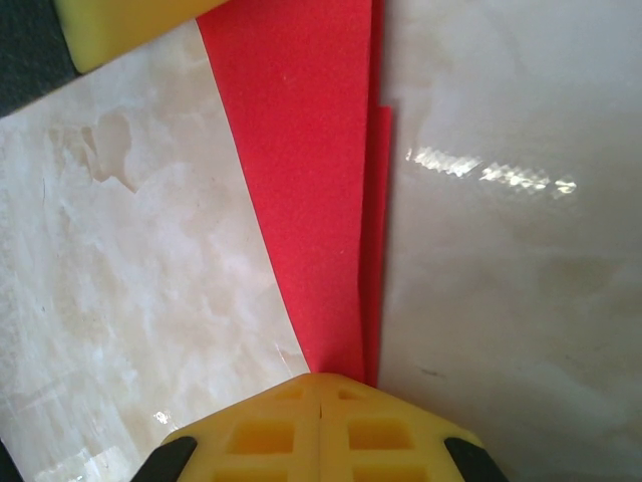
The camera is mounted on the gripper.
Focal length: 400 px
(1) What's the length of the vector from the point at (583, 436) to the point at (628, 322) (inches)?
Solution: 0.8
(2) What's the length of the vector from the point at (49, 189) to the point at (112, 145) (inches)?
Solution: 2.7
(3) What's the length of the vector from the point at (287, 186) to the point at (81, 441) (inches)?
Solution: 7.8
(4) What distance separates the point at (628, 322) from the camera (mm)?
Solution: 56
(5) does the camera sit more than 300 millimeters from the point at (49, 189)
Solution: Nope.
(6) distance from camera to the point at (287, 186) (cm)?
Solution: 8.9
